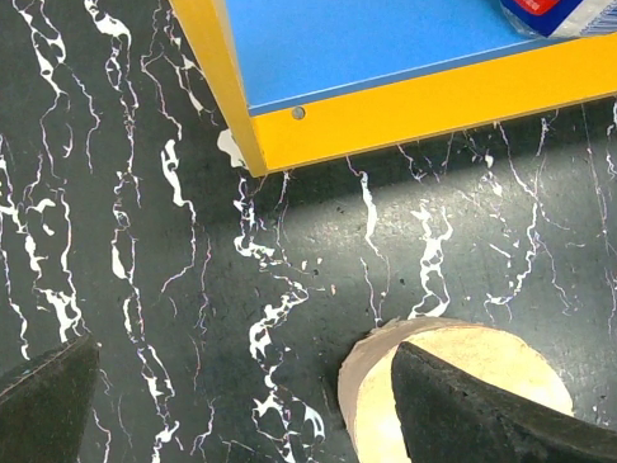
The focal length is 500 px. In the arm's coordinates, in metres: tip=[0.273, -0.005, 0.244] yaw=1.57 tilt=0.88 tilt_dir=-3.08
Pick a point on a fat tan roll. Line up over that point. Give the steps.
Fat tan roll: pixel (489, 353)
Where the gripper would land: (270, 313)
Offset right in the picture ≈ 0.119 m
Offset up in the picture ≈ -0.016 m
Picture right, in the arm's axes = (cos(yaw), sin(yaw)) = (cos(1.57), sin(1.57)) = (0.001, 1.000)
Picture up, in the arm's axes = (-sin(yaw), cos(yaw)) = (-1.000, 0.001)
Move = offset right × picture right + offset up × picture up = 0.119 × (0.001, 1.000) + (-0.016) × (-1.000, 0.001) = (0.016, 0.119) m
Goal = tip + move = (0.273, -0.005) + (0.016, 0.119) = (0.289, 0.114) m
Length of the move = √(0.016² + 0.119²) = 0.120 m
Lined up before moving (within 0.02 m)? 0.120 ≥ 0.02, so no
